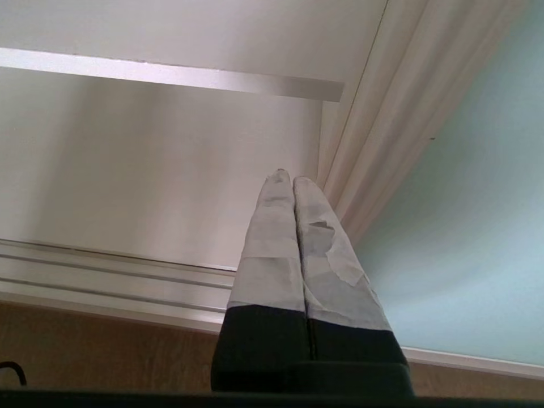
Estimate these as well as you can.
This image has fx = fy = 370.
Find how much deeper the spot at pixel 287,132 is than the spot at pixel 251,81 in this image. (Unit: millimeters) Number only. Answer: 518
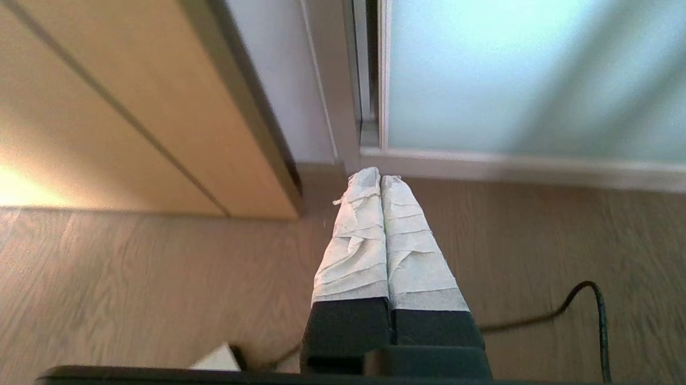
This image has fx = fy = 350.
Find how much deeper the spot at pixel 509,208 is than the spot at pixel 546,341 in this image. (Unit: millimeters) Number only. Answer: 120
